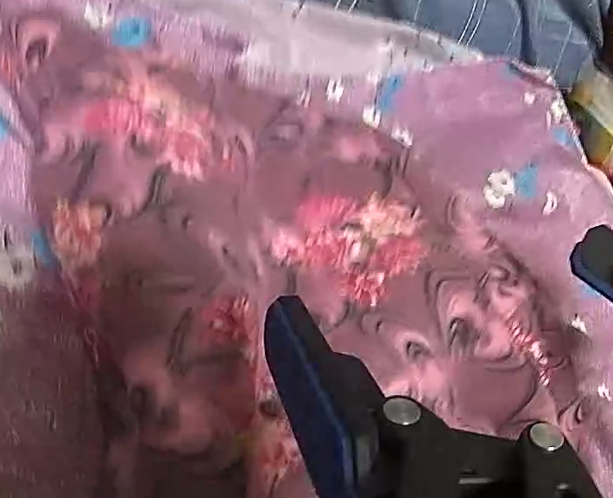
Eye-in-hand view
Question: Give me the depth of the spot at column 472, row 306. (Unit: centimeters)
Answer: About 24.7cm

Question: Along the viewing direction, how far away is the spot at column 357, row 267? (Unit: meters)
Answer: About 0.223m

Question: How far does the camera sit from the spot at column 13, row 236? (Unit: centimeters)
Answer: About 17.4cm

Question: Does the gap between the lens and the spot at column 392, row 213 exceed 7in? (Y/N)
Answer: Y

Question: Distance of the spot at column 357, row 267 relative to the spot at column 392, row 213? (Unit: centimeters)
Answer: About 3.9cm

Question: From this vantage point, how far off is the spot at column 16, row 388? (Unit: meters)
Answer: About 0.151m

